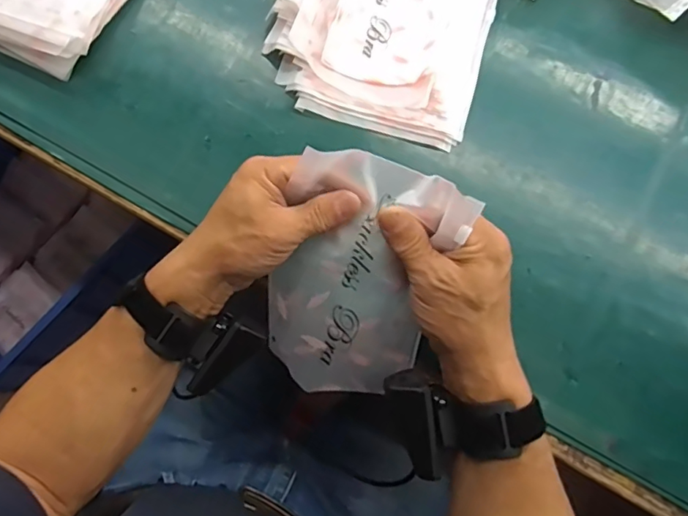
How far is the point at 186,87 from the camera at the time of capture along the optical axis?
45.5 cm

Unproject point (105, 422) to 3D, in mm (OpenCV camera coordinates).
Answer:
(-167, 114, 350)

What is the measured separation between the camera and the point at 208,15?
0.48 metres

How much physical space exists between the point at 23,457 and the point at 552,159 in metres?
0.48

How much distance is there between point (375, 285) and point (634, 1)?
41.5 centimetres

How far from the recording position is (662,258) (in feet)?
1.53

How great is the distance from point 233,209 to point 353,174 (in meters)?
0.09

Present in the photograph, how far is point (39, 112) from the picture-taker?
0.43 meters

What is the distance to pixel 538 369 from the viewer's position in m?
0.43

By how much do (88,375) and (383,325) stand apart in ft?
0.71

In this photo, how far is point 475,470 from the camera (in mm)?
363

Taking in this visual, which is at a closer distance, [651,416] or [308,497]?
[651,416]

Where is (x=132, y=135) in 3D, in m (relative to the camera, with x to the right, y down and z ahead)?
(-0.191, -0.110, 0.437)

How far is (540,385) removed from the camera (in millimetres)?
433

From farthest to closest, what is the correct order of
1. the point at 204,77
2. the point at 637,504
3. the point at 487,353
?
1. the point at 204,77
2. the point at 637,504
3. the point at 487,353

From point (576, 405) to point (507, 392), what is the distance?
0.381 feet

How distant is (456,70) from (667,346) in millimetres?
285

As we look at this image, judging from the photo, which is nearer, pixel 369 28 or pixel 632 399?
pixel 632 399

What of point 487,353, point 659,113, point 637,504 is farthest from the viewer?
point 659,113

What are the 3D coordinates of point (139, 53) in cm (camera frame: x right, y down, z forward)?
(-19.5, -19.5, 46.0)

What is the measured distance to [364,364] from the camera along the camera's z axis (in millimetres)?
403

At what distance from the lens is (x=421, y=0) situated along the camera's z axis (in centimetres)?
48.2

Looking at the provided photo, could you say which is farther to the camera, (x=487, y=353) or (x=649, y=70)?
(x=649, y=70)
